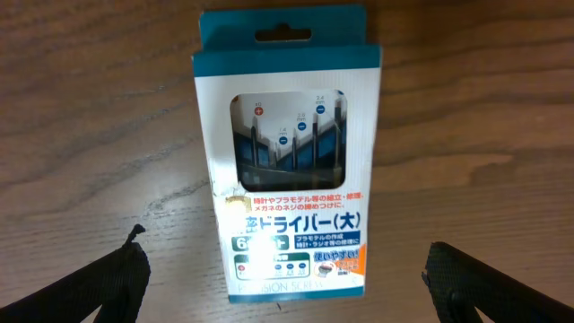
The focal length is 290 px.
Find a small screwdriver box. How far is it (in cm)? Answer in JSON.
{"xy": [288, 62], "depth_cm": 11.6}
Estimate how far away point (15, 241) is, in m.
0.166
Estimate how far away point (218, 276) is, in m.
0.179
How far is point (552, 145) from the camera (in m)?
0.155
